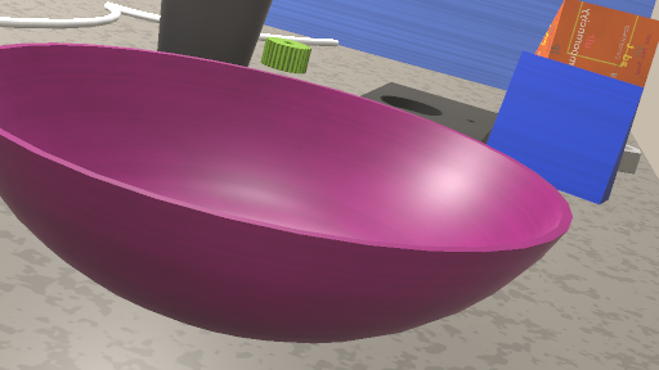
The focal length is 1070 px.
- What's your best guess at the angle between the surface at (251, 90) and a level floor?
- 65 deg
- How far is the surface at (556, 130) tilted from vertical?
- 17 deg
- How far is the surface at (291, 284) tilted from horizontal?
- 57 deg
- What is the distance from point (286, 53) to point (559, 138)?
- 0.210 meters
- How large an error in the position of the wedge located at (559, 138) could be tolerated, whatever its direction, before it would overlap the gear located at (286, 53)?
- 0.166 meters
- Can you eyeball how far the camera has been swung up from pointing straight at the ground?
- 75 deg
